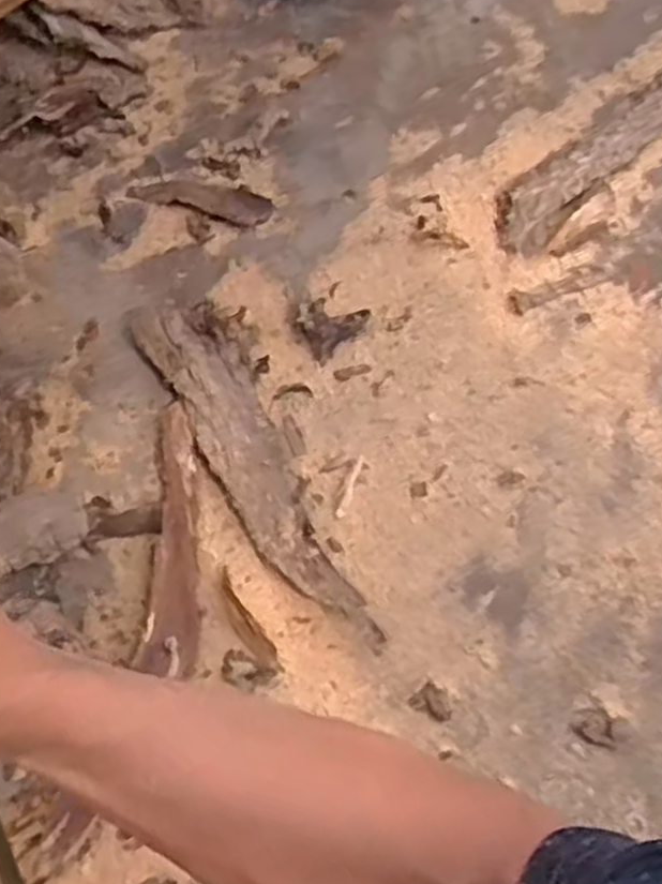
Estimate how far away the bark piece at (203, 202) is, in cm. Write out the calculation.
Edge pixels: (136, 186), (264, 222)
Real size ~ 14.7 cm
Size in pixels = sqrt((264 - 136)**2 + (222 - 186)**2) = 133 px
Focal length ~ 840 px
Distance from the camera = focal length * real size / size in pixels = 840 * 14.7 / 133 = 92.8 cm
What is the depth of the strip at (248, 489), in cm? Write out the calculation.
Edge pixels: (174, 307), (370, 639)
Real size ~ 35.8 cm
Size in pixels = sqrt((370 - 174)**2 + (639 - 307)**2) = 386 px
Distance from the camera = focal length * real size / size in pixels = 840 * 35.8 / 386 = 77.9 cm
